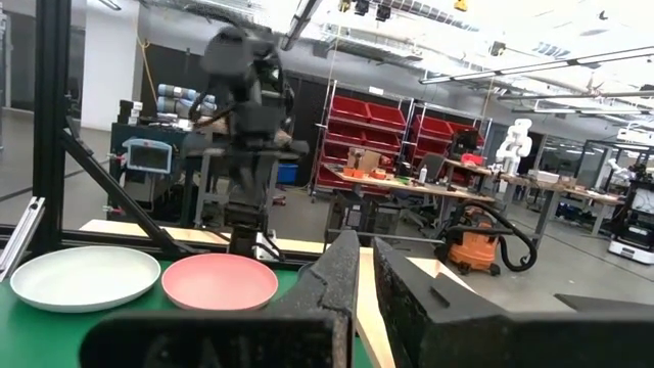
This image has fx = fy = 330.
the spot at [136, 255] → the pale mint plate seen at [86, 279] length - 0.09 meters.
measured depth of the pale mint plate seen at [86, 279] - 0.53 meters.
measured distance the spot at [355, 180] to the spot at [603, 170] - 4.42 meters.
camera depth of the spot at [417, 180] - 3.50 meters.
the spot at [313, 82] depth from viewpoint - 3.88 meters.
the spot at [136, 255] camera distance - 0.60 meters.
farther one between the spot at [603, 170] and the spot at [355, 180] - The spot at [603, 170].
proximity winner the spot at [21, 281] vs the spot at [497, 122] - The spot at [21, 281].
